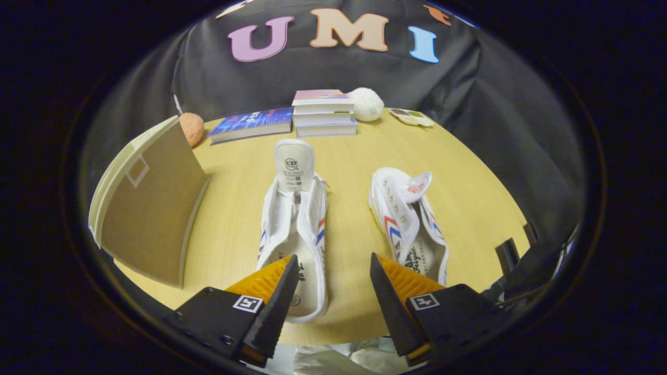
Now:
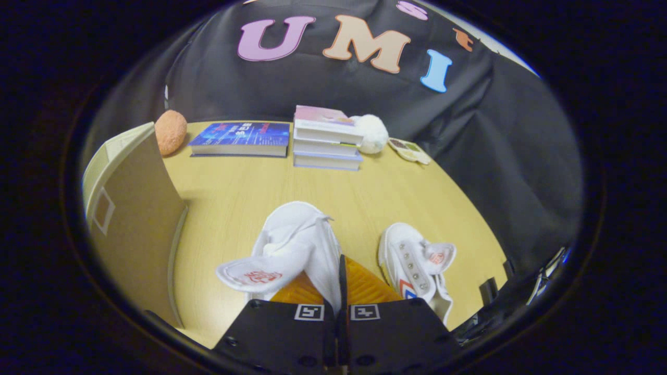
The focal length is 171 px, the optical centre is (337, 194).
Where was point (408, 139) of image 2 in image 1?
[412, 108]
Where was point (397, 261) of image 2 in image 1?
[381, 197]
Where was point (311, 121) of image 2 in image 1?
[307, 99]
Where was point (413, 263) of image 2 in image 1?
[393, 195]
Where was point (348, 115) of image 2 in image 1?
[344, 92]
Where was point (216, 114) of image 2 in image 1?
[228, 111]
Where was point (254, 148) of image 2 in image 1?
[262, 129]
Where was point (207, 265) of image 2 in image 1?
[221, 216]
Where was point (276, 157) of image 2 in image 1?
[282, 133]
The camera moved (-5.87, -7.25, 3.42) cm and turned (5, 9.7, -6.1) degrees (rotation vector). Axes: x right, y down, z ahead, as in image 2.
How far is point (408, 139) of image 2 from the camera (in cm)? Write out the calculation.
In image 1: (412, 108)
Lens distortion: too large to triangulate
Estimated depth ≈ 80.7 cm
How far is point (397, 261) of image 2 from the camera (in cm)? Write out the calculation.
In image 1: (381, 197)
Lens distortion: too large to triangulate
Estimated depth ≈ 19.6 cm
